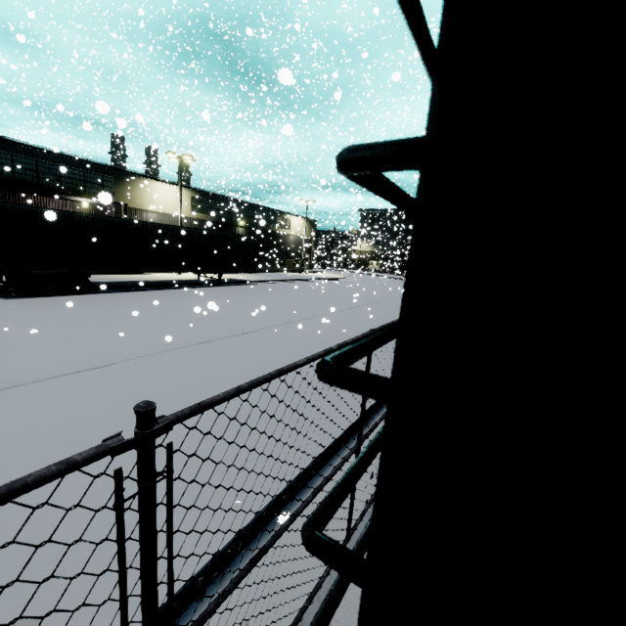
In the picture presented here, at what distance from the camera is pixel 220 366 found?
23.0 ft

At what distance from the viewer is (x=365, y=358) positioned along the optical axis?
331 inches

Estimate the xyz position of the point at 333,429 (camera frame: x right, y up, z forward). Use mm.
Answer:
(308, -1793, 4801)

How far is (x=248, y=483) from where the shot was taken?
3.54 meters

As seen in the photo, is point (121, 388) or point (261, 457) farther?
point (121, 388)

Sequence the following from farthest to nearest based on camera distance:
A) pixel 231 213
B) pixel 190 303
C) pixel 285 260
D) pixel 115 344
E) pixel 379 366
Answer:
pixel 285 260
pixel 231 213
pixel 190 303
pixel 115 344
pixel 379 366

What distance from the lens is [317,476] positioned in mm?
4363

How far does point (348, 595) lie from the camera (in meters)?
2.58

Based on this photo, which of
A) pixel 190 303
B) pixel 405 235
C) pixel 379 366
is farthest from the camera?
pixel 405 235

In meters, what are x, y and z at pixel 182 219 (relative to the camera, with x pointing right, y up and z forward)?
(-12.32, 8.81, 29.53)

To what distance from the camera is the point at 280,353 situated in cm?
821

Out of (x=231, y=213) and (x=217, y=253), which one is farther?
(x=231, y=213)

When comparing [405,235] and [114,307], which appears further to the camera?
[405,235]

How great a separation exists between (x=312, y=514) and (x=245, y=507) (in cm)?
309

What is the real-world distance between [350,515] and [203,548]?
52.4 inches

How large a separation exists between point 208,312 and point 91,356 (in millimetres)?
6307

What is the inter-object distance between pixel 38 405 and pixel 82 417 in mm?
886

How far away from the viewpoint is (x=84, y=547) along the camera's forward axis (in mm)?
2684

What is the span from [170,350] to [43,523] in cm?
507

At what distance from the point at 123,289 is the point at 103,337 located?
9.96 metres

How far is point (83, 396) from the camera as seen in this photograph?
5168 mm

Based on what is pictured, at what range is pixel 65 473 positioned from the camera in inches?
31.7

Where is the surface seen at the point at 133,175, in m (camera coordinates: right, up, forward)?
(-14.47, 11.08, 25.23)
